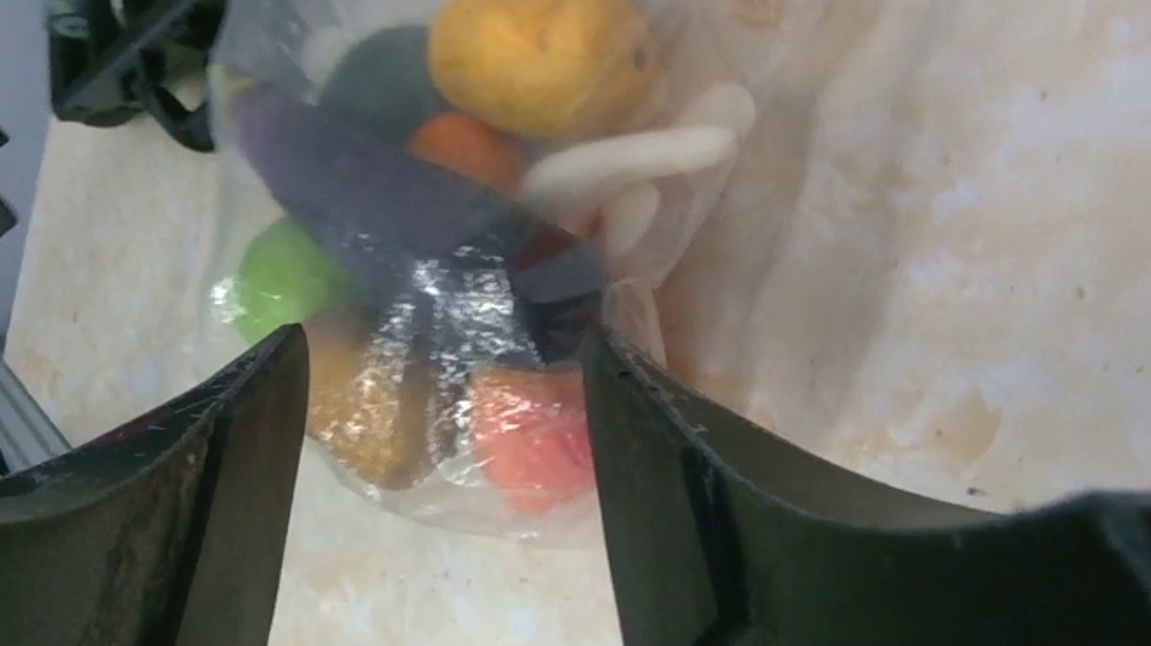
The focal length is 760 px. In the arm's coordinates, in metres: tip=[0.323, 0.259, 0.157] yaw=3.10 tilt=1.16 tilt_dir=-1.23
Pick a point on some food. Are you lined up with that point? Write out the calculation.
Food: at (545, 61)
Where the gripper would land, going straight down: (725, 342)
Offset right in the image ≈ -0.029 m
Offset up in the image ≈ 0.088 m
Image right, in the arm's axes = (cos(yaw), sin(yaw)) = (cos(3.10), sin(3.10)) = (-0.999, 0.042)
Image up, in the arm's axes = (-sin(yaw), cos(yaw)) = (-0.042, -0.999)
Move = offset right · image right + offset up · image up = -0.029 · (-0.999, 0.042) + 0.088 · (-0.042, -0.999) = (0.025, -0.089) m
Goal = tip + move = (0.323, 0.259) + (0.025, -0.089) = (0.348, 0.170) m
Distance to move = √(0.025² + (-0.089)²) = 0.092 m
Lined up (within 0.02 m)? 0.092 ≥ 0.02, so no
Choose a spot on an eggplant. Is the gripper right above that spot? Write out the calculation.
Eggplant: at (453, 254)
Where the gripper would land, going straight down: (725, 342)
Offset right in the image ≈ -0.046 m
Offset up in the image ≈ 0.025 m
Image right, in the arm's axes = (cos(yaw), sin(yaw)) = (cos(3.10), sin(3.10)) = (-0.999, 0.042)
Image up, in the arm's axes = (-sin(yaw), cos(yaw)) = (-0.042, -0.999)
Move = offset right · image right + offset up · image up = -0.046 · (-0.999, 0.042) + 0.025 · (-0.042, -0.999) = (0.045, -0.027) m
Goal = tip + move = (0.323, 0.259) + (0.045, -0.027) = (0.368, 0.232) m
Distance to move = √(0.045² + (-0.027)²) = 0.052 m
Lined up (within 0.02 m)? 0.052 ≥ 0.02, so no
